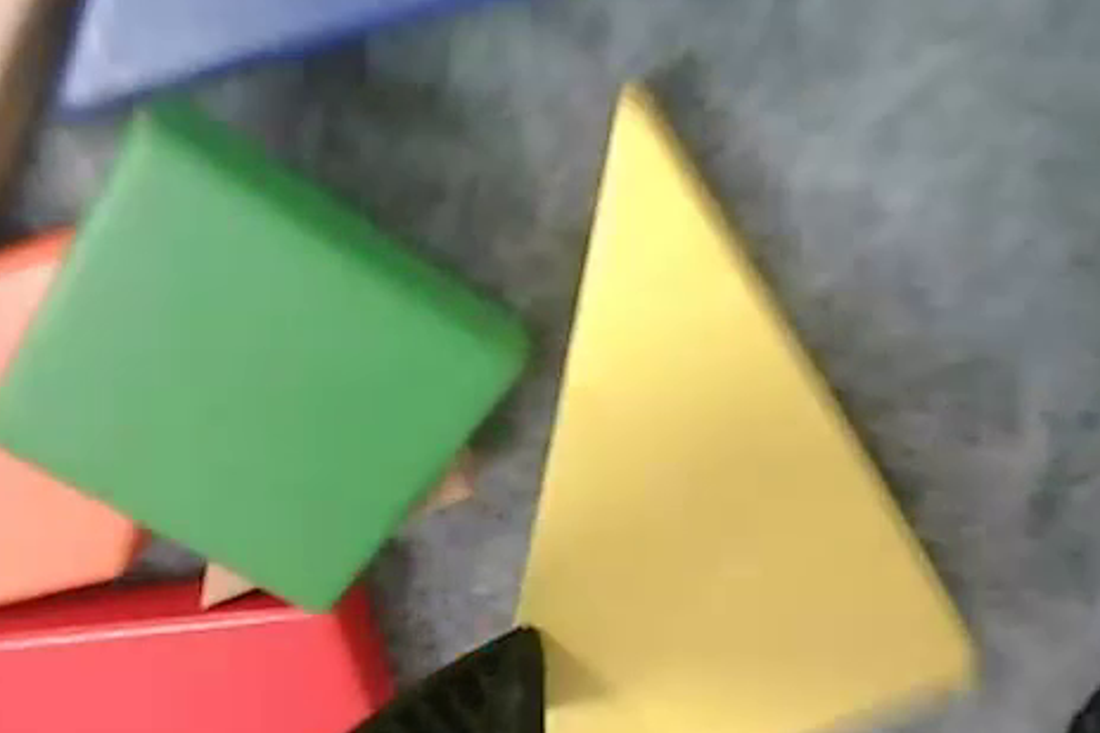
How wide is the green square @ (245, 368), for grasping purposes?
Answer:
I'd put it at 38 millimetres.
